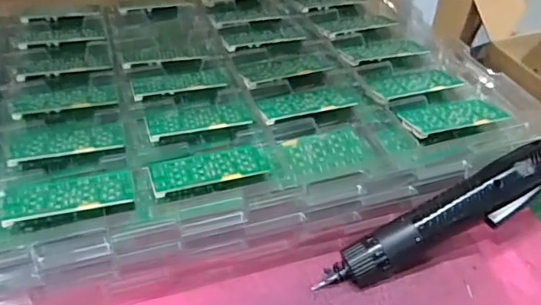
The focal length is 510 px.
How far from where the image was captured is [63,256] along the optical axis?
1.243 ft

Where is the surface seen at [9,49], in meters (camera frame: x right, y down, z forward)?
(-0.292, -0.115, 0.567)

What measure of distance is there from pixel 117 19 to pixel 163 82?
0.171 metres

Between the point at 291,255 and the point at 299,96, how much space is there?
16.3cm

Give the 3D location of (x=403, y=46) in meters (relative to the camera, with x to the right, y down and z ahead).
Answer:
(0.153, -0.122, 0.584)

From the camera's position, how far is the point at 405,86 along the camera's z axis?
1.696ft

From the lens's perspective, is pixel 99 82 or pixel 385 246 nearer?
pixel 385 246

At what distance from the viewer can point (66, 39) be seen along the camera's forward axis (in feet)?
1.949

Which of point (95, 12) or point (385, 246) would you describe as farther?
point (95, 12)

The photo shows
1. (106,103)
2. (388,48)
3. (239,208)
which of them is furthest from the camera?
(388,48)

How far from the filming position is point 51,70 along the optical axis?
53.8cm

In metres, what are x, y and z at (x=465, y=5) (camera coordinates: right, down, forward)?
(0.736, -0.554, 1.909)

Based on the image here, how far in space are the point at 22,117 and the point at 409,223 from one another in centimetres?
36.1

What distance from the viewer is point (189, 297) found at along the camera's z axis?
0.408 m

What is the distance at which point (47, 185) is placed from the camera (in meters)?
0.406

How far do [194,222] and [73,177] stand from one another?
0.115 meters

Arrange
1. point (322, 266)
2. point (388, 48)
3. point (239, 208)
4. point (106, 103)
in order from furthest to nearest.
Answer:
point (388, 48) → point (106, 103) → point (322, 266) → point (239, 208)

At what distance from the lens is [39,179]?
0.414m

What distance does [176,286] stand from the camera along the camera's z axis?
1.340ft

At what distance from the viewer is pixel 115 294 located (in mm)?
389

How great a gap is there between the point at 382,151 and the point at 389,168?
0.069 feet

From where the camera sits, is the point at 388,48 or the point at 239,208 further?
the point at 388,48

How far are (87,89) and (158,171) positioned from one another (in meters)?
0.154
